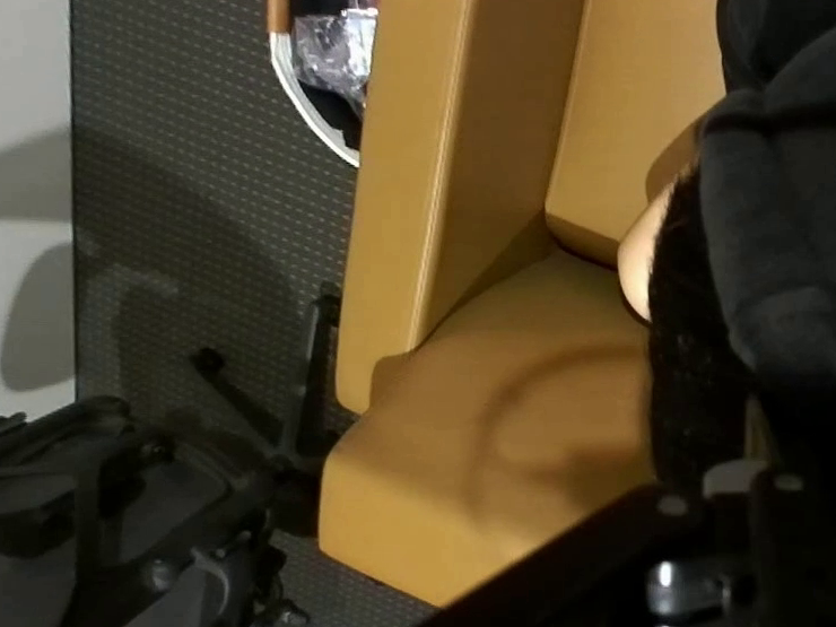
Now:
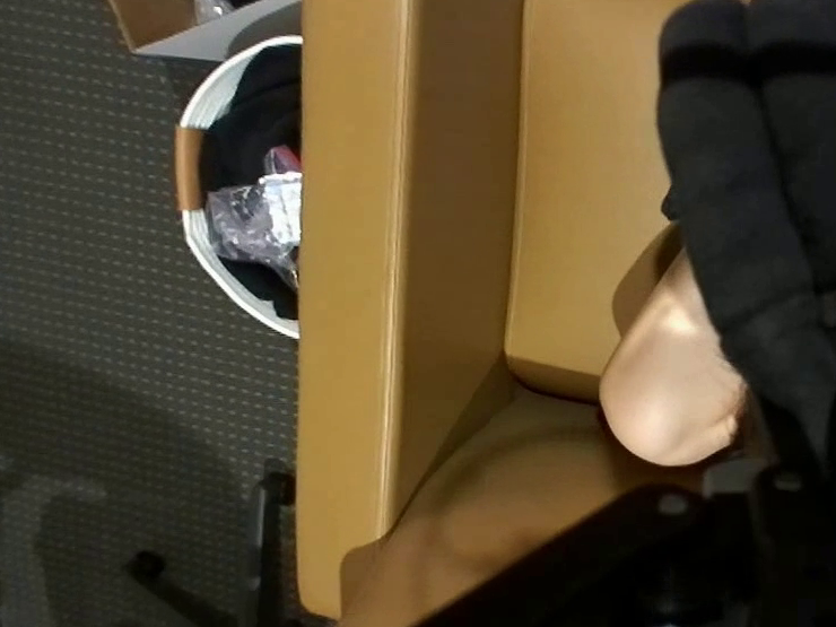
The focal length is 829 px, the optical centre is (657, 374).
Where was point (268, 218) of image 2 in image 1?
[346, 50]
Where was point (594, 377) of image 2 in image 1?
[616, 243]
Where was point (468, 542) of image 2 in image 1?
[482, 368]
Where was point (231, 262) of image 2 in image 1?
[309, 88]
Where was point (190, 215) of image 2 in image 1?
[277, 37]
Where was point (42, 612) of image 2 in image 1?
[114, 388]
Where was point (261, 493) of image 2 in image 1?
[315, 311]
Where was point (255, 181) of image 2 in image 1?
[339, 12]
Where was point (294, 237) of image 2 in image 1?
[366, 72]
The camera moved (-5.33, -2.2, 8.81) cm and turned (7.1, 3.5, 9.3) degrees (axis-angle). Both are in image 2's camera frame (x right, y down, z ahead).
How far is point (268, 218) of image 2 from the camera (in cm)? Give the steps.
Same point in image 1: (346, 50)
Lens distortion: small
Corrected for the turn = (346, 50) rotated by (-7.1, -3.5, -9.3) degrees = (259, 213)
Parallax in x = 259 - 268 = -9 px, too small to triangulate
Depth by eye: about 107.7 cm
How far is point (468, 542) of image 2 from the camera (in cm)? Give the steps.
Same point in image 1: (482, 368)
Lens distortion: small
Corrected for the turn = (482, 368) rotated by (-7.1, -3.5, -9.3) degrees = (436, 505)
Parallax in y = 505 - 542 = -37 px
Pixels from centre = 505 - 374 = 131 px
Depth = (focal length * move down - pixels from centre * move ahead) / parallax = (829 * (-2.2) - 131 * 8.81) / (-37) = (-1823.8 - 1154.11) / (-37) = -2977.91 / (-37) = 80.5 cm
